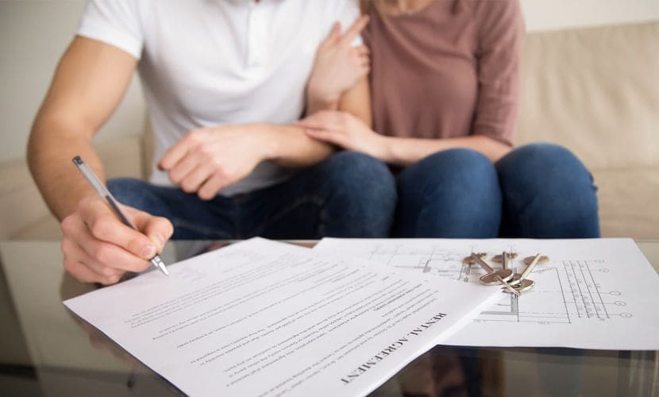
the pen seen at (113, 203) z distance from camera (m) = 0.530
Euclidean distance the pen seen at (113, 203) to the key seen at (495, 275) (m) = 0.345
depth reading for the key seen at (495, 275) (m) = 0.493
farther one between pixel (527, 187) and pixel (513, 283) = pixel (527, 187)
pixel (151, 249) / pixel (370, 171) distance (m) = 0.313
sensor-to-pixel (151, 249) distance (m) = 0.523
measured distance pixel (527, 187) to pixel (513, 283) (m) = 0.238
